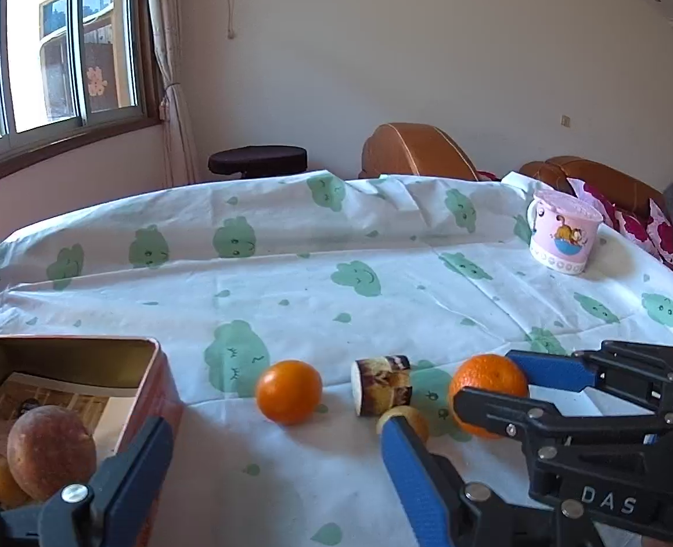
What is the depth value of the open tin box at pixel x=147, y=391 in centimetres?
Approx. 13.8 cm
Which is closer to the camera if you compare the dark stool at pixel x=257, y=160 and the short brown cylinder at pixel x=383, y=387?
The short brown cylinder
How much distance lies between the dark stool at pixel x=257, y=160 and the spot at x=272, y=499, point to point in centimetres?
Approx. 195.7 cm
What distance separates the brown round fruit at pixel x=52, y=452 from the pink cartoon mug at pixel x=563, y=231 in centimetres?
Approx. 50.6 cm
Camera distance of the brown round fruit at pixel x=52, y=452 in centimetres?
Approx. 10.0 cm
